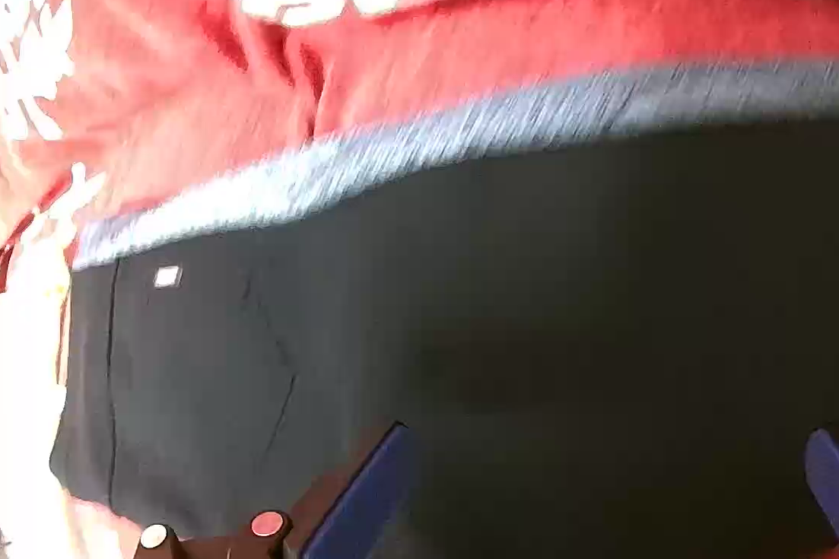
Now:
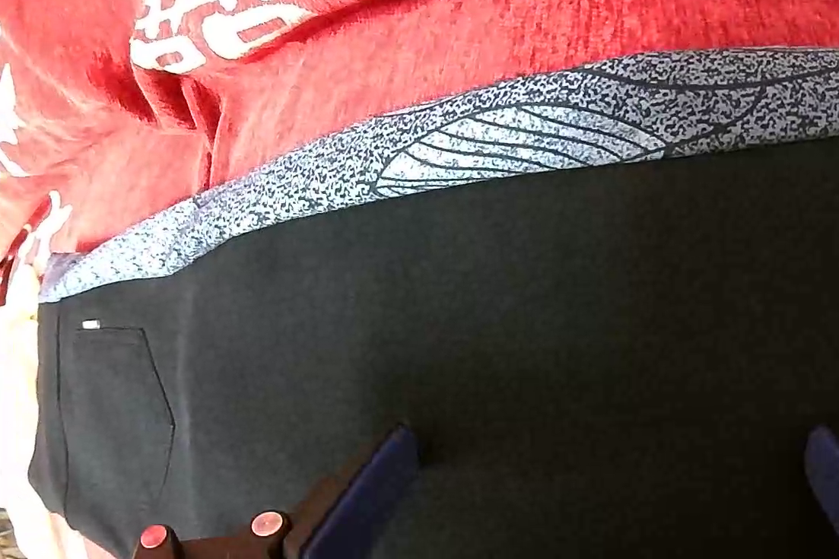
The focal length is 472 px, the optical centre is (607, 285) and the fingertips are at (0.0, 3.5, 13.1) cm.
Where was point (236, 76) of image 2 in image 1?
[351, 39]
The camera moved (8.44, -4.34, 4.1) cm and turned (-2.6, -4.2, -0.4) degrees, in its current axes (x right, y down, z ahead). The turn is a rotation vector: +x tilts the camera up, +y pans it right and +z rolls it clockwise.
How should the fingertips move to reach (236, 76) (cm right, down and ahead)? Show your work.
Same point in image 1: (351, 39)
Lens distortion: too large to triangulate
Depth ≈ 16.9 cm
Right of the camera ≈ -19.3 cm
Down from the camera ≈ -10.9 cm
Offset = (right, down, depth) − fingertips = (-19.3, -10.9, 16.9) − (0.0, 3.5, 13.1) = (-19.3, -14.4, 3.8) cm
Between the fingers? no
